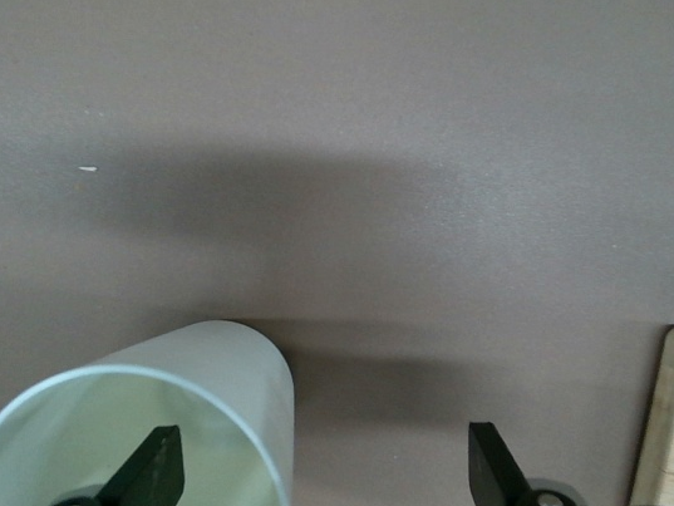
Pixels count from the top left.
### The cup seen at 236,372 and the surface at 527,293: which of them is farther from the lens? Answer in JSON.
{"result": "surface at 527,293"}

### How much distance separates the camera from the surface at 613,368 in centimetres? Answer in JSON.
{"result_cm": 18.3}

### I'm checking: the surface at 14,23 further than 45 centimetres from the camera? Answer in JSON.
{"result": false}

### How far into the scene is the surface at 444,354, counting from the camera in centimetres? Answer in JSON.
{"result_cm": 18.6}

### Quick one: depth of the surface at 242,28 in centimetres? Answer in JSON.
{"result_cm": 17.7}

